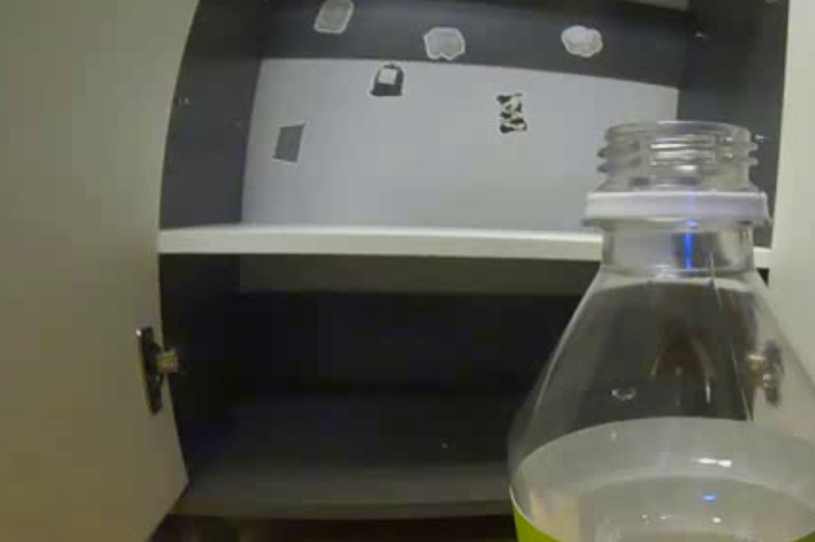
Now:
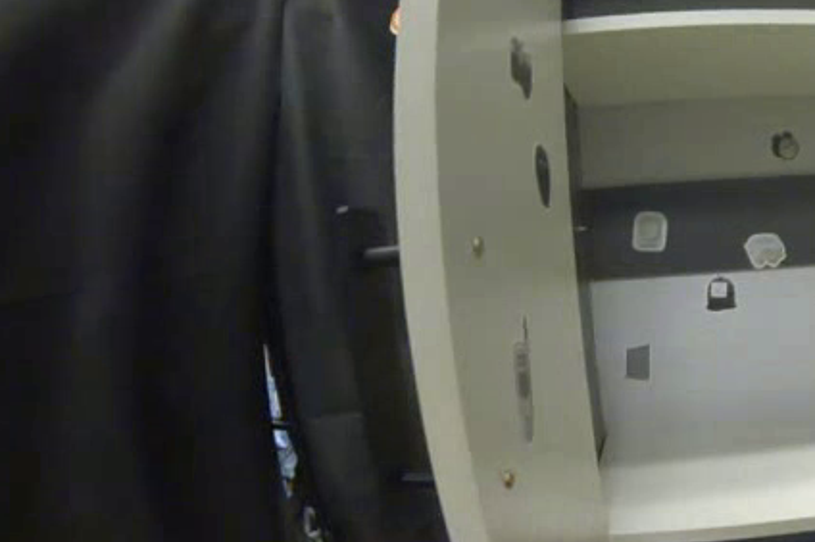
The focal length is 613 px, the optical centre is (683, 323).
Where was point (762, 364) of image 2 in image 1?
[417, 158]
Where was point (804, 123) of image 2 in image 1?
out of view
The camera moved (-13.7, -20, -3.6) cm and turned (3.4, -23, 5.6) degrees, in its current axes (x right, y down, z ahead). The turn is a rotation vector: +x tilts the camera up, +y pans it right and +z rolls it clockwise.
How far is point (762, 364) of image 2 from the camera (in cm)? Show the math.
Match in image 1: (417, 158)
Lens distortion: too large to triangulate
Depth ~ 71.2 cm
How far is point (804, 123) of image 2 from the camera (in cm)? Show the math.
Match in image 1: out of view, so can't triangulate
Depth ~ 69.2 cm
